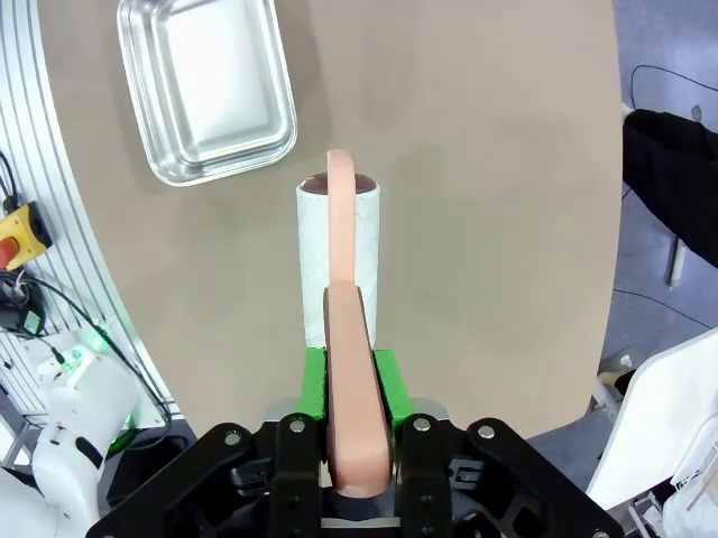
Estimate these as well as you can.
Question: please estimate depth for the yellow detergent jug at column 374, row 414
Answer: Not visible.

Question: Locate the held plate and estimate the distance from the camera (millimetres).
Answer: Not found.

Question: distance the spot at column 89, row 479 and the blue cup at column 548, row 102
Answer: Not in frame.

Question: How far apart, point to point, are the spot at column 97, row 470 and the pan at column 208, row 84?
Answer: 553 mm.

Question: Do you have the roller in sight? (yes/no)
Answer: Yes.

